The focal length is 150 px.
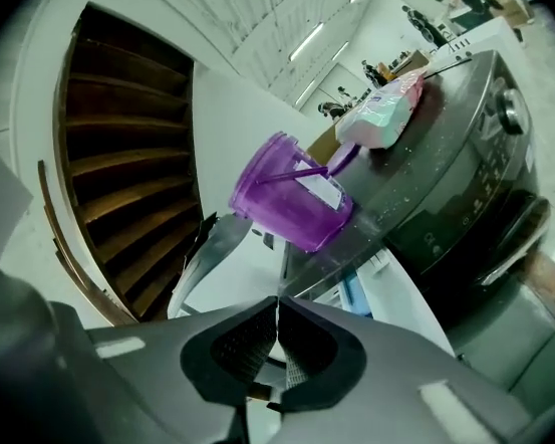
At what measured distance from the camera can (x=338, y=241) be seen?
0.698 feet

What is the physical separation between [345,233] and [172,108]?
5.983 feet

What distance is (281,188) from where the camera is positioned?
0.199 meters

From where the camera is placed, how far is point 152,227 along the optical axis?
1.072 m

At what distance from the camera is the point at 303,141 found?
1.430 m

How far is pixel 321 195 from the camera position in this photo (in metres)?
0.211

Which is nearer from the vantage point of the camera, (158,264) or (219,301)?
(219,301)

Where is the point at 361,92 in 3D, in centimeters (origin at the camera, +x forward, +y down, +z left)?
(385.0, -442.7, -284.6)

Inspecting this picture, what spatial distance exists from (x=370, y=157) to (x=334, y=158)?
0.226 metres

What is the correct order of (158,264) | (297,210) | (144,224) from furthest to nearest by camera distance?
(158,264), (144,224), (297,210)

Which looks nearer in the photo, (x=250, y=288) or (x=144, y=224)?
(x=250, y=288)

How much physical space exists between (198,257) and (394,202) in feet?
1.764

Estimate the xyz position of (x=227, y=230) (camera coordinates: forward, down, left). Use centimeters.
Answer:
(56.1, 3.2, 19.1)

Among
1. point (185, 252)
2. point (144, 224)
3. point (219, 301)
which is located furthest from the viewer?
point (185, 252)

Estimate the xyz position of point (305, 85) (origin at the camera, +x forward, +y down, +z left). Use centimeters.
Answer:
(377.2, -425.2, -85.1)

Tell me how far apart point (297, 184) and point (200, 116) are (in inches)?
70.15

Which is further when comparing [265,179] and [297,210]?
[297,210]

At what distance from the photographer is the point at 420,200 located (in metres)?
0.117

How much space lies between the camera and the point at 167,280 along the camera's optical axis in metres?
1.242

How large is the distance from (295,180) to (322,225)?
3.13 inches

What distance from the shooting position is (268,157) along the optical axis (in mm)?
188

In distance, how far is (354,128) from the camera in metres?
0.237

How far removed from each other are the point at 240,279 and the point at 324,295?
31.8 cm
